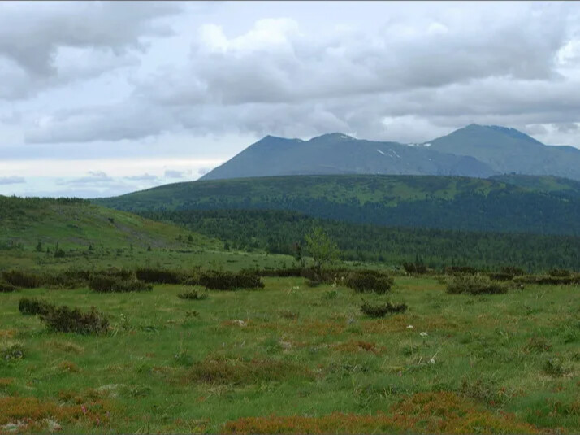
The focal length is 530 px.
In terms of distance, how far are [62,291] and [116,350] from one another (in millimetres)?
18450

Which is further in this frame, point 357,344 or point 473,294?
point 473,294

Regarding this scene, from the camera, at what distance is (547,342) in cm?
1902

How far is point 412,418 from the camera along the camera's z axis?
38.5ft

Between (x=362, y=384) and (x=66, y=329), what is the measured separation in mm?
12834

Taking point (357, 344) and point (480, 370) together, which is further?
point (357, 344)

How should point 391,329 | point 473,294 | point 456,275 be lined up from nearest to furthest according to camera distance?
point 391,329
point 473,294
point 456,275

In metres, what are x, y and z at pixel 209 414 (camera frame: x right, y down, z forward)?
(-1.87, 4.59, 12.46)

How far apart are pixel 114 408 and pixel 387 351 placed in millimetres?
9715

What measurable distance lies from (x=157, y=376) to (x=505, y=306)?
19.4 m

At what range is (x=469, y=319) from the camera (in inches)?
961

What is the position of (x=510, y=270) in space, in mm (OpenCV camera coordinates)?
(20663, 4947, 50000)

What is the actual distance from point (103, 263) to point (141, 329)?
59613 mm

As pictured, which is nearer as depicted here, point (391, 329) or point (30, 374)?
point (30, 374)

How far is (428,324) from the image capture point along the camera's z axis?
2328cm

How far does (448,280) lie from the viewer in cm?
4006

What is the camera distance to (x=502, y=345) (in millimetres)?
18984

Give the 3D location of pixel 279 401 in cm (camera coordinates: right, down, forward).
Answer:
(-28, 469, 1362)

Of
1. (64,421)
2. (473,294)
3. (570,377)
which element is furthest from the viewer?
(473,294)

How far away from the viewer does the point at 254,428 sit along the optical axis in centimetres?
1116

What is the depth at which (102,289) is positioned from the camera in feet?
114

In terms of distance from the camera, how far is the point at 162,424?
11766mm

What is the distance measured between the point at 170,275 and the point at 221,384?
2755 centimetres
